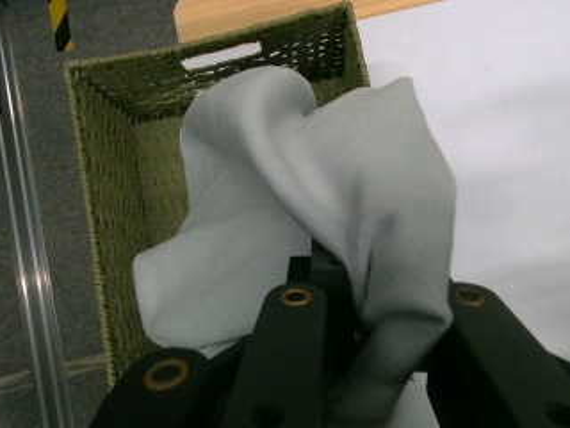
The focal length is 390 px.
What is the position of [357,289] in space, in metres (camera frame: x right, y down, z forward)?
(0.016, 0.017, 0.084)

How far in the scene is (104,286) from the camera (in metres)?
0.327

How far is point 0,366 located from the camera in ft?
3.820

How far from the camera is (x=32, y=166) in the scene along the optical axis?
121.6 cm

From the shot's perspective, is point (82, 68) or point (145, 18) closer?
point (82, 68)

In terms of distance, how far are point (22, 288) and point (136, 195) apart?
3.144 ft

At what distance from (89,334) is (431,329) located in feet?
4.119

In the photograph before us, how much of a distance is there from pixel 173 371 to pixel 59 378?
1.303 metres

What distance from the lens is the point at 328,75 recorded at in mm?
437

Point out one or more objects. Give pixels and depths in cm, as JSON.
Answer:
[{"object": "shirt", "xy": [317, 204], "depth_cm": 8.8}, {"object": "basket", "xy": [123, 134], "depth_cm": 42.9}]

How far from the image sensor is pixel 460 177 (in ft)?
1.378

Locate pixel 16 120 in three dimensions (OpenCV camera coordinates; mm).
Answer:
(-792, -278, 1221)

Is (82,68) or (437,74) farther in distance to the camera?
(437,74)

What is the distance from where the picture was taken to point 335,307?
8.6cm

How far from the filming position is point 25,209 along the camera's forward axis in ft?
3.896

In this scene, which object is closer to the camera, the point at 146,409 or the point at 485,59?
the point at 146,409

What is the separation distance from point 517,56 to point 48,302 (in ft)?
4.145

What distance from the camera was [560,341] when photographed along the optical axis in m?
0.388
